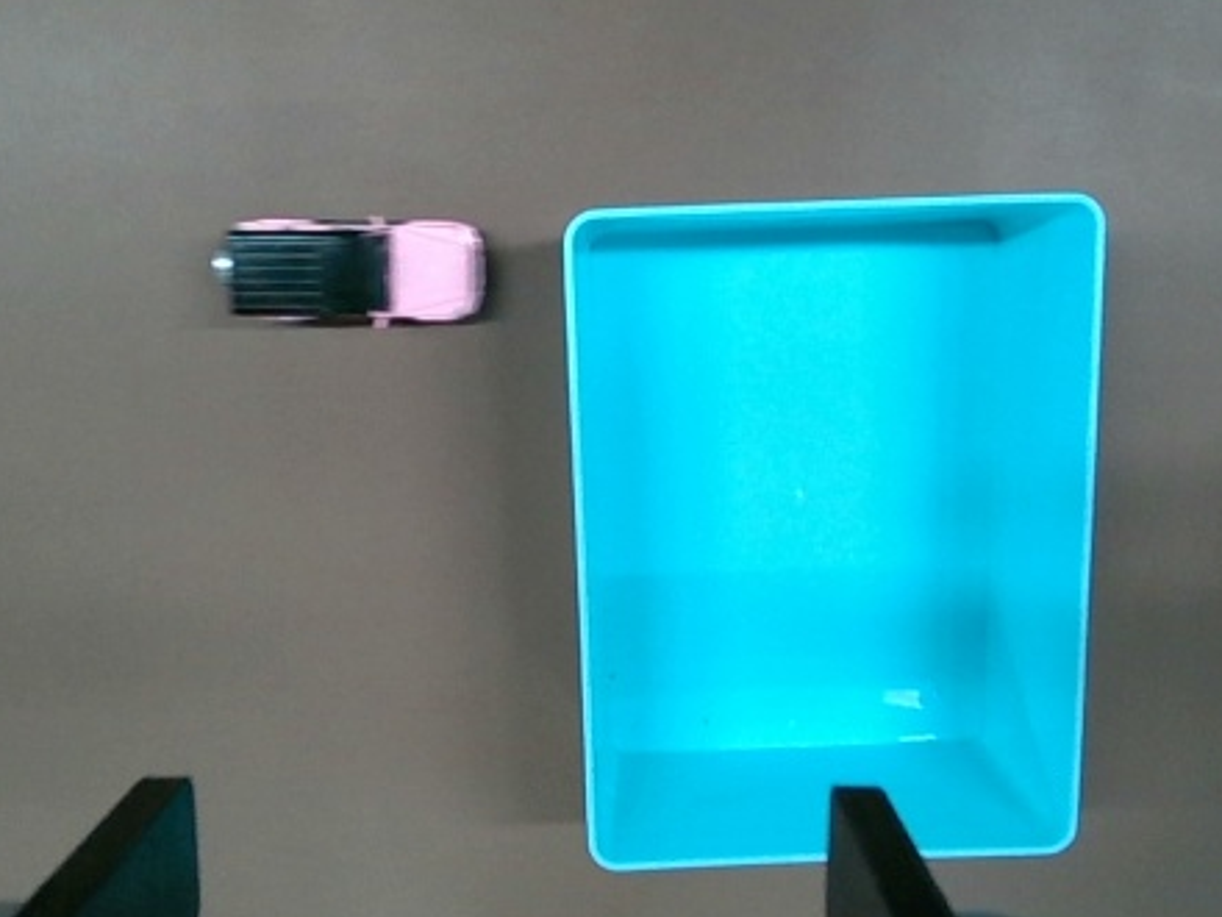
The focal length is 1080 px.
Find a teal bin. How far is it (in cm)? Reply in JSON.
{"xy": [837, 401], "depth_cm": 59.0}
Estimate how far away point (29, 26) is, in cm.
55.4
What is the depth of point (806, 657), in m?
0.616
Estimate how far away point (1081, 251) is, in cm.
48.9
